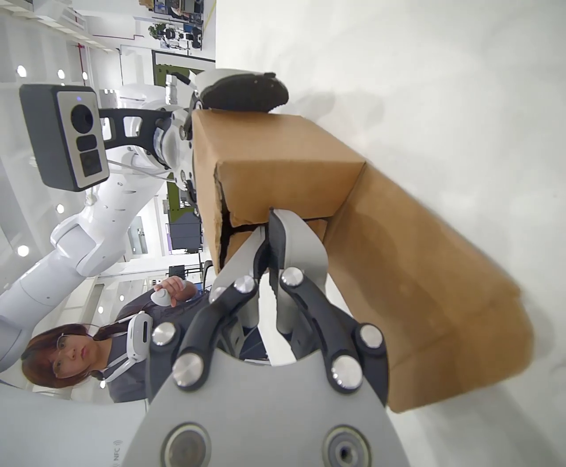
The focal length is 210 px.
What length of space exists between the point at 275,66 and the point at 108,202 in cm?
30.5

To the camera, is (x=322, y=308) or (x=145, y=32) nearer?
(x=322, y=308)

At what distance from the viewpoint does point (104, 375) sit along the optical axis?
0.662 m

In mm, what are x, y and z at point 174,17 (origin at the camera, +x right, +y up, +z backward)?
(-1940, 4087, -3932)

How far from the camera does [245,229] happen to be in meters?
0.126

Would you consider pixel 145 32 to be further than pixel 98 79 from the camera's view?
No

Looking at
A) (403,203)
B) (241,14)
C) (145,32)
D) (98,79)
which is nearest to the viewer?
(403,203)

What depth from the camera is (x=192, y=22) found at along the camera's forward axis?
12.890 ft

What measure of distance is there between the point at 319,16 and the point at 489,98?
0.406 ft

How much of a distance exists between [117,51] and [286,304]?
7.568 metres

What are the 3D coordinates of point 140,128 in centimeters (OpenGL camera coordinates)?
(-12.7, 9.1, -19.9)

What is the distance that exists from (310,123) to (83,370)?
0.968m

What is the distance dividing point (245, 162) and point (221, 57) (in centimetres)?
45.6

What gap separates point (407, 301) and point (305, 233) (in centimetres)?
5.6

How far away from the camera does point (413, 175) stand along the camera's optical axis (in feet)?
0.275

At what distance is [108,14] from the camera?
373.6 centimetres

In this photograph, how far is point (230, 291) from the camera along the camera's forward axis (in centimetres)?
8.3

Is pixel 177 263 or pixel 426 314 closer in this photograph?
pixel 426 314

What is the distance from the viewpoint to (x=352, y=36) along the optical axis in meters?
0.104

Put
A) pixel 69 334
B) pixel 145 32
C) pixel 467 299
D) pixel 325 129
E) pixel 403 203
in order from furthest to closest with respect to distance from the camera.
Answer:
pixel 145 32 → pixel 69 334 → pixel 325 129 → pixel 403 203 → pixel 467 299

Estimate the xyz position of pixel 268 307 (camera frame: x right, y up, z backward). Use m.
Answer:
(-0.007, -0.123, -0.303)

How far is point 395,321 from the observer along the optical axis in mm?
97

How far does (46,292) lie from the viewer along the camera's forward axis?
373 millimetres
